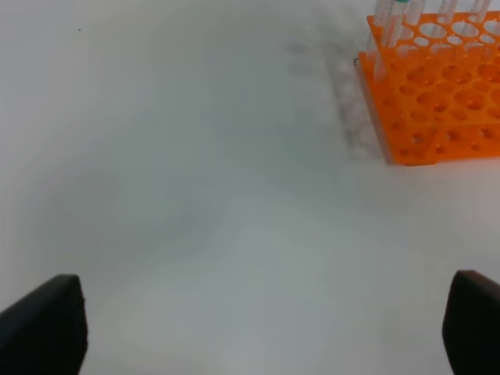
Query: How much does the wrist need to advance for the fingertips to be even with the rack at 437,94?
Result: 0.283 m ahead.
Query: Relative to the gripper, how far over to the left or right is the rack at 437,94?
Result: Should be 0.146 m to the right.
